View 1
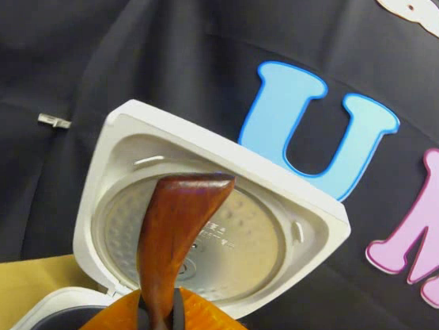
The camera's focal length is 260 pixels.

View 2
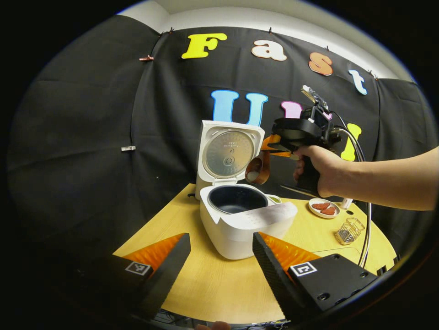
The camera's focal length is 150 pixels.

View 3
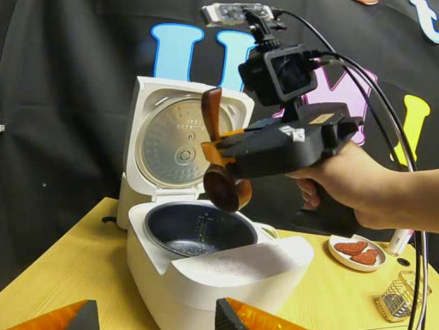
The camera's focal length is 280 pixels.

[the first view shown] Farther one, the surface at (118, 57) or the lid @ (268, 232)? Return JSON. {"result": "surface at (118, 57)"}
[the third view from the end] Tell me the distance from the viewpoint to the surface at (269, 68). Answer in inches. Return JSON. {"result_in": 20.1}
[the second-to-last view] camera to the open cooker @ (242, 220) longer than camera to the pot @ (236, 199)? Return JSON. {"result": false}
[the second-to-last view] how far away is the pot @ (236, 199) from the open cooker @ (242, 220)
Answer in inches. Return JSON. {"result_in": 10.5}
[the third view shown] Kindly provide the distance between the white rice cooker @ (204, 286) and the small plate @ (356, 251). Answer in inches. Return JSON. {"result_in": 26.0}
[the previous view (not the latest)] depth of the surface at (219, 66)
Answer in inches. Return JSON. {"result_in": 27.1}
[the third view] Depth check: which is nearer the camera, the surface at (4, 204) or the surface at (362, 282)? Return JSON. {"result": "surface at (362, 282)"}
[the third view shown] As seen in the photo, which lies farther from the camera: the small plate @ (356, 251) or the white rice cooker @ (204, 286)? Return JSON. {"result": "small plate"}
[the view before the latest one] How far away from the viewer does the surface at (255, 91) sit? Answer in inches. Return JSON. {"result_in": 28.4}
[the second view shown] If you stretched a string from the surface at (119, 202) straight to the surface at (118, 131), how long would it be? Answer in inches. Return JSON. {"result_in": 19.6}
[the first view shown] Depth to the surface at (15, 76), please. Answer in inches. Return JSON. {"result_in": 20.6}
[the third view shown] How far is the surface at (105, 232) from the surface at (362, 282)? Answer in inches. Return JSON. {"result_in": 27.9}
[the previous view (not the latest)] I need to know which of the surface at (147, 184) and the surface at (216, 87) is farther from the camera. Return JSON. {"result": "surface at (147, 184)"}
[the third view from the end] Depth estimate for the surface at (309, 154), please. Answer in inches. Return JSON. {"result_in": 19.4}
